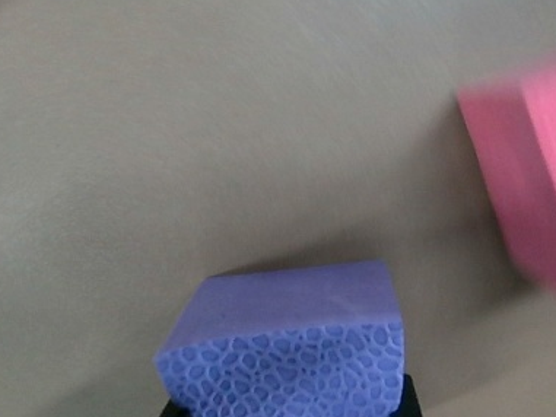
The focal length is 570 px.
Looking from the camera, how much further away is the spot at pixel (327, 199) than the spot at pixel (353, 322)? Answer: 0.057 metres
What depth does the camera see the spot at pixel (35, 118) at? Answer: 0.186 metres
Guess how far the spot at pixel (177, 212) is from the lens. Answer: 0.189 metres
